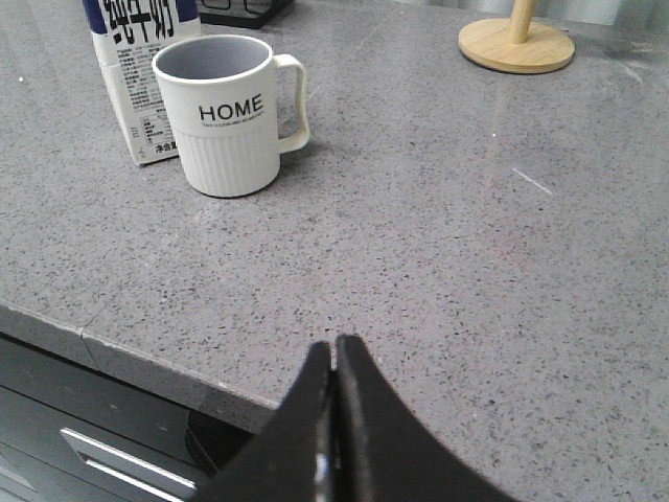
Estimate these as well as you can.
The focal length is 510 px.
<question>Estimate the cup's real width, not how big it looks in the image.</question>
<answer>about 10.6 centimetres</answer>
